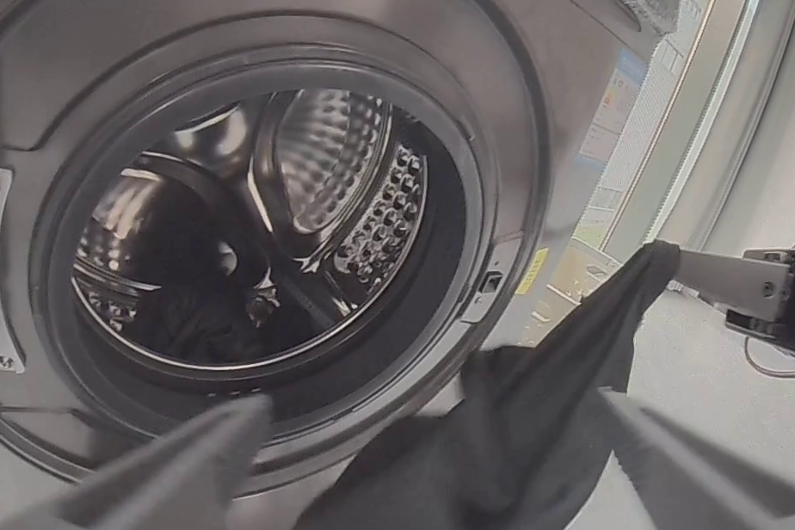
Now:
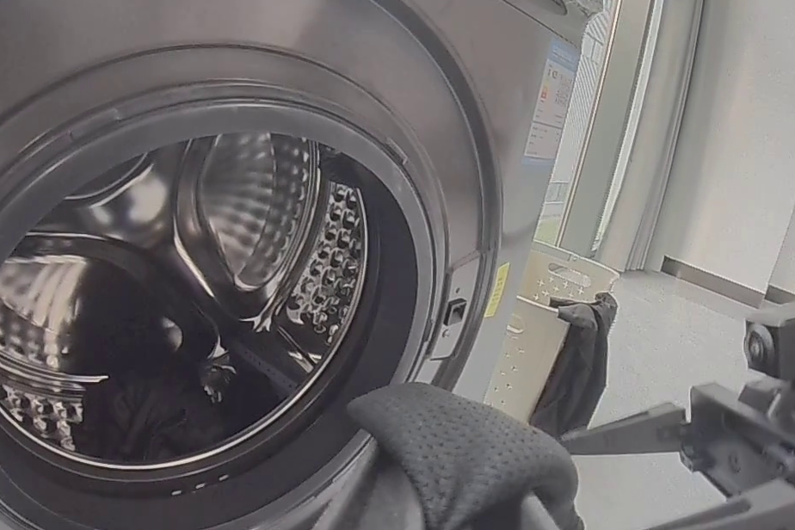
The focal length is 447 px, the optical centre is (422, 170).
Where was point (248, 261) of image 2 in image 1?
[308, 207]
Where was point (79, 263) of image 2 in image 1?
[155, 181]
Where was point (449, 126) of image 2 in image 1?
[515, 114]
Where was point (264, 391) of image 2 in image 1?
[302, 324]
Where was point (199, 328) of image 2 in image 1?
[252, 258]
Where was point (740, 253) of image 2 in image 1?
hidden
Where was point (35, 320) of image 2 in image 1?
[106, 225]
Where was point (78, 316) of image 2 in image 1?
[145, 228]
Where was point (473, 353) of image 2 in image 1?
[499, 325]
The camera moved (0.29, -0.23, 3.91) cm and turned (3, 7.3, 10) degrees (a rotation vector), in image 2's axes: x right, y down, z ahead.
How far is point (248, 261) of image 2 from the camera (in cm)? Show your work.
Same point in image 1: (308, 207)
Lens distortion: too large to triangulate
Estimated depth ≈ 55.7 cm
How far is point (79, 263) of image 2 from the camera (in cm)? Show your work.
Same point in image 1: (155, 181)
Lens distortion: too large to triangulate
Estimated depth ≈ 39.7 cm
